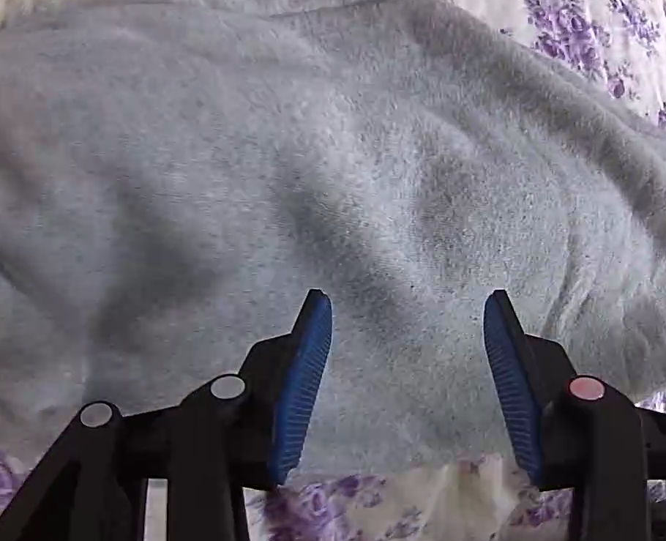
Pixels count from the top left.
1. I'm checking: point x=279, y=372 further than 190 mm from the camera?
No.
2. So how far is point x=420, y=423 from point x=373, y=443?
Approx. 22 mm.
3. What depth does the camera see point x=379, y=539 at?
Approx. 186 mm.
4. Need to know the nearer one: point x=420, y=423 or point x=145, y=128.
Point x=145, y=128.
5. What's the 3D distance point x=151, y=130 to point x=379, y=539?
Approx. 199 mm.
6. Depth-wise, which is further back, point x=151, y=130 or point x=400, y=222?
Point x=400, y=222.
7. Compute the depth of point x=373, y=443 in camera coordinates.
Approx. 184 mm.
